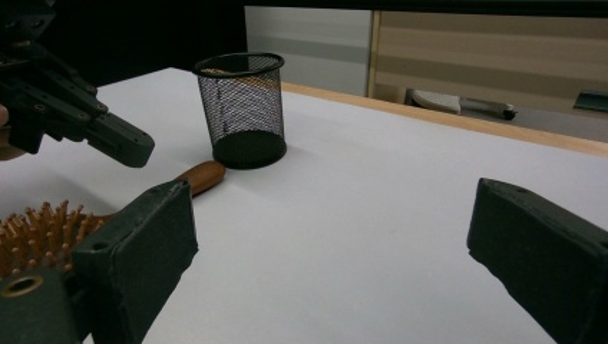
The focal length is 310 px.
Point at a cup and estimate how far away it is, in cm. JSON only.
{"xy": [243, 108], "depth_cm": 29.0}
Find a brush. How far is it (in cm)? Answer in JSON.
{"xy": [43, 230], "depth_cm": 21.6}
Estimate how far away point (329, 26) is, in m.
1.467
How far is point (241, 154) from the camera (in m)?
0.315
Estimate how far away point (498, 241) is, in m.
0.084
